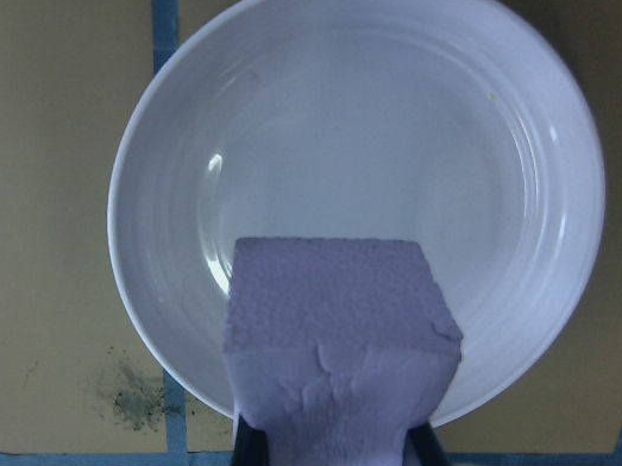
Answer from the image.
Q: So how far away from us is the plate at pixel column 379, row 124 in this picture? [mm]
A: 230
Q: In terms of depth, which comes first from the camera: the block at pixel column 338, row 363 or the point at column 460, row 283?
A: block at pixel column 338, row 363
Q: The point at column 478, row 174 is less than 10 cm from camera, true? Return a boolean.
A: false
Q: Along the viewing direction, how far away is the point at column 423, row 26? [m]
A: 0.212
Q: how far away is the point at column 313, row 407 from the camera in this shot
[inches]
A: 5.5
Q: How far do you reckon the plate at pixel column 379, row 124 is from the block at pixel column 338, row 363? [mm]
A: 125
